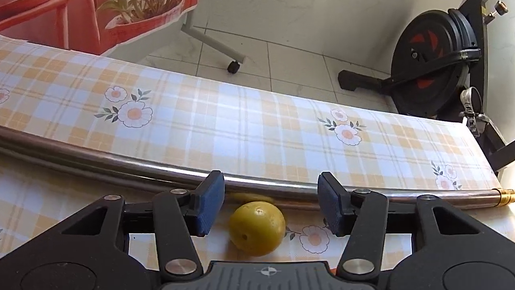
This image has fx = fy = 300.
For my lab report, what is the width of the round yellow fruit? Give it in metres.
0.046 metres

